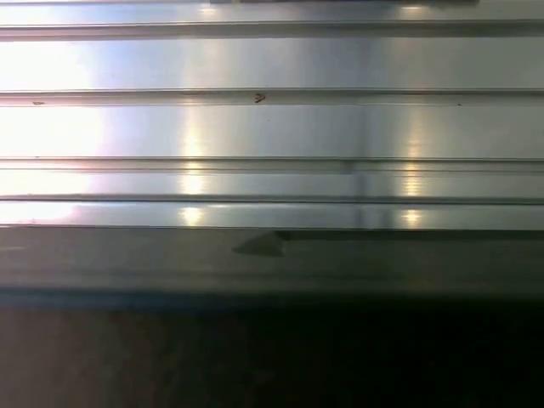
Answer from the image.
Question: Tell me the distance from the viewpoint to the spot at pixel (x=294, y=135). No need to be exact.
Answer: Approximately 208 millimeters.

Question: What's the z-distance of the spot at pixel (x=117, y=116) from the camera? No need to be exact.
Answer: About 209 millimeters.

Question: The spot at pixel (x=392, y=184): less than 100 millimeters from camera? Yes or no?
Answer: no

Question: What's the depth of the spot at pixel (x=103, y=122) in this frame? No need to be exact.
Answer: Roughly 210 millimeters from the viewpoint.

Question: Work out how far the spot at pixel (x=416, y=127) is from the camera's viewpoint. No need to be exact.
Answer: 205 millimeters.

